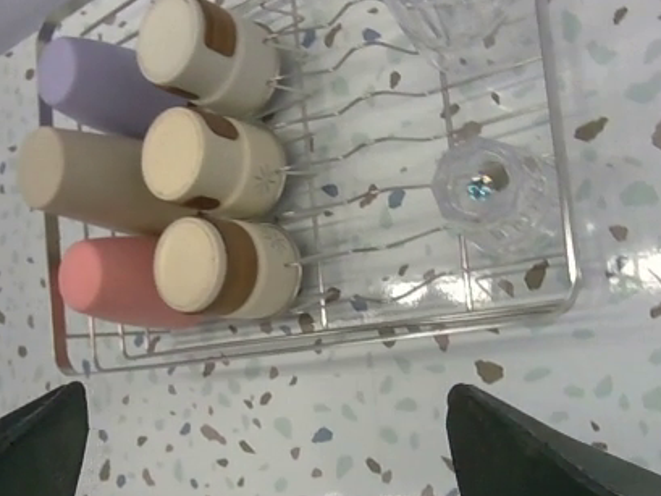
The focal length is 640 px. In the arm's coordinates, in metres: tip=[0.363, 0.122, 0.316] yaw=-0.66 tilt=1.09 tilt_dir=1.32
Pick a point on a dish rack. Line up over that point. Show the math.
Dish rack: at (364, 115)
Going straight down, the gripper lands at: (571, 379)
Offset right in the image ≈ -0.136 m
Offset up in the image ≈ 0.197 m
Image right, in the arm's axes = (cos(yaw), sin(yaw)) = (cos(-0.66), sin(-0.66)) = (0.790, -0.613)
Image up, in the arm's axes = (-sin(yaw), cos(yaw)) = (0.613, 0.790)
Move = offset right · image right + offset up · image up = -0.136 · (0.790, -0.613) + 0.197 · (0.613, 0.790) = (0.013, 0.239) m
New position = tip + move = (0.363, 0.122) + (0.013, 0.239) = (0.376, 0.361) m
Distance to move = √(0.013² + 0.239²) = 0.239 m
Already lined up (within 0.02 m)? 0.239 ≥ 0.02, so no
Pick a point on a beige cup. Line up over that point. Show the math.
Beige cup: at (210, 55)
Going straight down, the gripper lands at: (571, 379)
Offset right in the image ≈ -0.195 m
Offset up in the image ≈ 0.221 m
Image right, in the arm's axes = (cos(yaw), sin(yaw)) = (cos(-0.66), sin(-0.66)) = (0.790, -0.613)
Image up, in the arm's axes = (-sin(yaw), cos(yaw)) = (0.613, 0.790)
Move = offset right · image right + offset up · image up = -0.195 · (0.790, -0.613) + 0.221 · (0.613, 0.790) = (-0.019, 0.294) m
New position = tip + move = (0.363, 0.122) + (-0.019, 0.294) = (0.344, 0.416) m
Distance to move = √((-0.019)² + 0.294²) = 0.295 m
Already lined up (within 0.02 m)? 0.295 ≥ 0.02, so no
